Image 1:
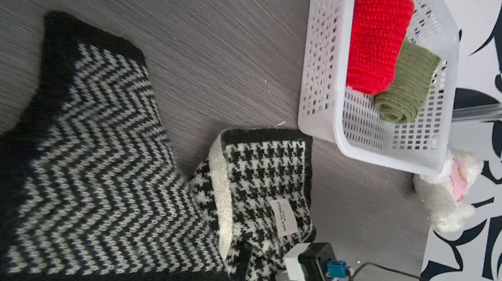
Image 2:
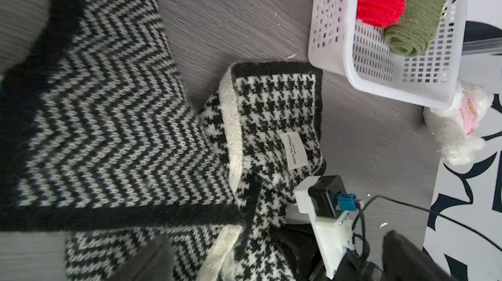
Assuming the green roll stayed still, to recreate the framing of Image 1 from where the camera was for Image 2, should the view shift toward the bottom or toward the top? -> toward the top
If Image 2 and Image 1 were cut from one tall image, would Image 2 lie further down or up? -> down
